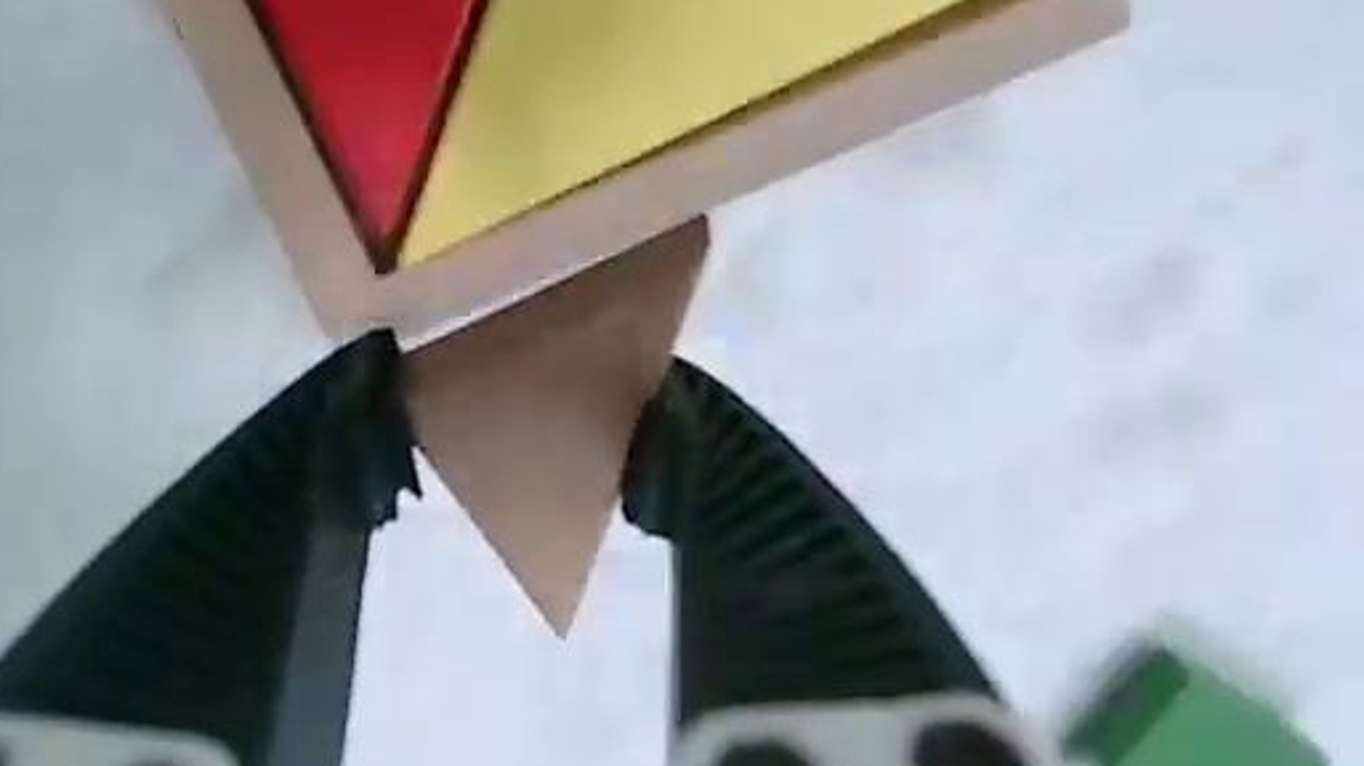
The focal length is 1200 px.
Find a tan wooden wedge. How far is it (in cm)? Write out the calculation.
Pixel: (554, 493)
Edge pixels: (422, 348), (634, 427)
Span in the image = sqrt((634 - 422)^2 + (427 - 348)^2) = 226 px
Actual span: about 2.5 cm
Depth = focal length * actual span / span in the image = 1200 * 2.5 / 226 = 13.3 cm
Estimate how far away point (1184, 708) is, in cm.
20.2
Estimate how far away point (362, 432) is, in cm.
11.4
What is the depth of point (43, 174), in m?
0.165
